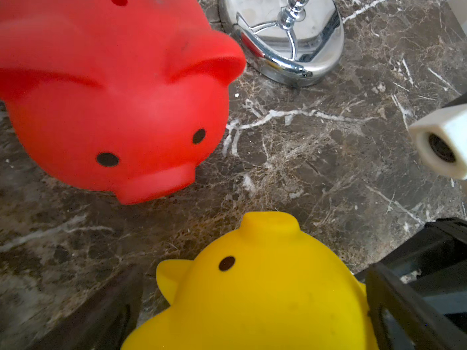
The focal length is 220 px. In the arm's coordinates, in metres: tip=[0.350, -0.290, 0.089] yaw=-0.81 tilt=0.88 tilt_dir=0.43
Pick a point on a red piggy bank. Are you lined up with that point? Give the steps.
Red piggy bank: pixel (109, 67)
Spot straight below the gripper: (252, 276)
Gap right in the image ~ -0.060 m
Gap up in the image ~ 0.064 m
Image right, in the arm's axes = (cos(yaw), sin(yaw)) = (cos(-0.81), sin(-0.81)) = (0.689, -0.724)
Image up, in the arm's axes = (-sin(yaw), cos(yaw)) = (0.724, 0.689)
Move = gap right * image right + gap up * image up = -0.060 * (0.689, -0.724) + 0.064 * (0.724, 0.689) = (0.005, 0.088) m
Target = tip + move = (0.350, -0.290) + (0.005, 0.088) = (0.355, -0.202) m
Distance to move = sqrt(0.005**2 + 0.088**2) = 0.088 m
Lined up (within 0.02 m)? 0.088 >= 0.02, so no
